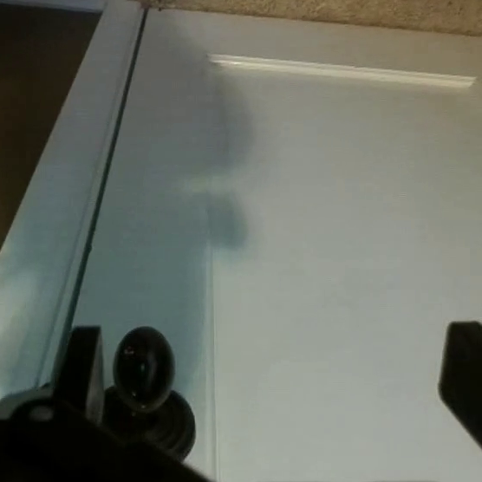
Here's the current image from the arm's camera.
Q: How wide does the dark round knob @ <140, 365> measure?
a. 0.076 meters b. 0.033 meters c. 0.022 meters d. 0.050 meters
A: b
